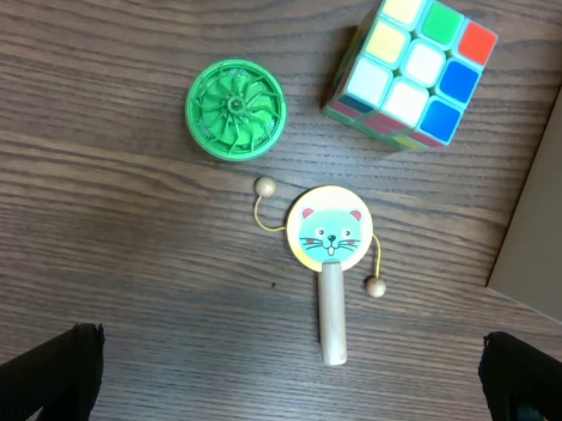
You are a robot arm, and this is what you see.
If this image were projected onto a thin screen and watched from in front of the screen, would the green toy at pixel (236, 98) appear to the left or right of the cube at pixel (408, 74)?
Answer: left
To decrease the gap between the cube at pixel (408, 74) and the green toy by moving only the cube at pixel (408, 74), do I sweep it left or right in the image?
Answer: left
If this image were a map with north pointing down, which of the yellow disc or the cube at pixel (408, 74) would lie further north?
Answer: the yellow disc
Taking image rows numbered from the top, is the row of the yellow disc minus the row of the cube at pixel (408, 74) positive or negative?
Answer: positive
